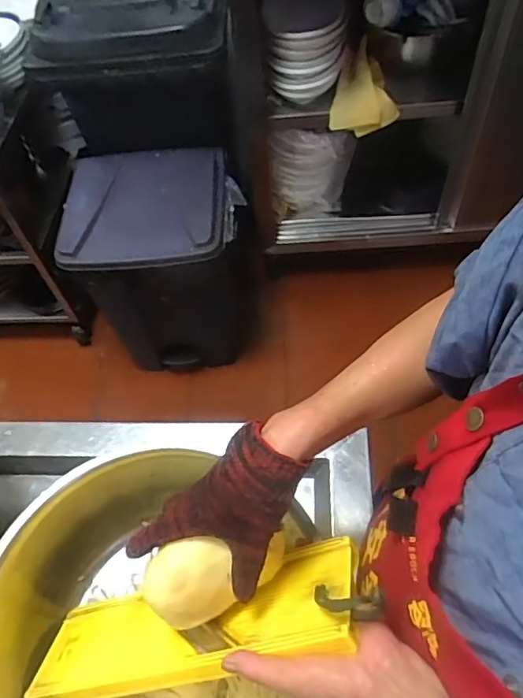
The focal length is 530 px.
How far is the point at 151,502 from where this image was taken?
62.0 centimetres

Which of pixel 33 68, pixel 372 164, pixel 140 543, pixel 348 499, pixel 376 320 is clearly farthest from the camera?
pixel 376 320

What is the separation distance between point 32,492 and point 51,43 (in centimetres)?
98.1

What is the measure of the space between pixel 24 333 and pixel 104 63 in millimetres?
1003

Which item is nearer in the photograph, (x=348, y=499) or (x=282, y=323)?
(x=348, y=499)

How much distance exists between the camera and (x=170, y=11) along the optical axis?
43.86 inches

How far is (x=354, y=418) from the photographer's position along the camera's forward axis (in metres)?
0.433

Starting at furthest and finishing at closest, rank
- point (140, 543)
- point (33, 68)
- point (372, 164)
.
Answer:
point (372, 164) → point (33, 68) → point (140, 543)

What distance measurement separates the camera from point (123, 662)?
1.604 feet

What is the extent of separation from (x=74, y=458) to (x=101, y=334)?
1.093 m

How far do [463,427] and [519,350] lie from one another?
2.70 inches

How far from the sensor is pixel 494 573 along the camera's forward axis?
26.8cm

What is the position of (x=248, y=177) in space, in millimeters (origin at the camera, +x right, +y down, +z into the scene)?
(-37, -486, 1510)

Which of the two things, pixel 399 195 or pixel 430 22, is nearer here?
pixel 430 22

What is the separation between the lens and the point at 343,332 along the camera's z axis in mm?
1719

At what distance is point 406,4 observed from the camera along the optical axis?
4.012 ft

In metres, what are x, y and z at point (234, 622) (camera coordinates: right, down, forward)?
(-0.024, 0.237, 0.460)

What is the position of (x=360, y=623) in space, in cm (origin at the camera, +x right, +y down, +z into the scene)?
(7.8, 21.6, 41.8)

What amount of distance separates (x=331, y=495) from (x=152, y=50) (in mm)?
971

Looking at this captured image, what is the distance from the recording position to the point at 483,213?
1.547m

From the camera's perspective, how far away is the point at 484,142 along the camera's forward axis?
49.30 inches

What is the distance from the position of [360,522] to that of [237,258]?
1.140 meters
